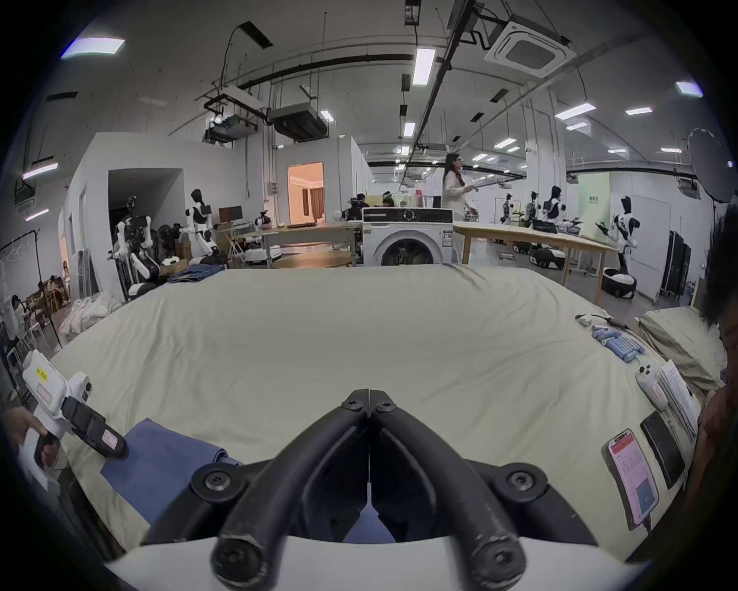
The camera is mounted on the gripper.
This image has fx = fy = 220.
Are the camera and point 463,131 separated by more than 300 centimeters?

yep

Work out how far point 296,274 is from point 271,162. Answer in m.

6.210 meters

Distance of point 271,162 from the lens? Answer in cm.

520.1 centimeters

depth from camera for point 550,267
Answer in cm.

302.8 centimeters

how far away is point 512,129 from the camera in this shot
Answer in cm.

469.4 centimeters

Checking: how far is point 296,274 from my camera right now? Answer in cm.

94.4 centimeters

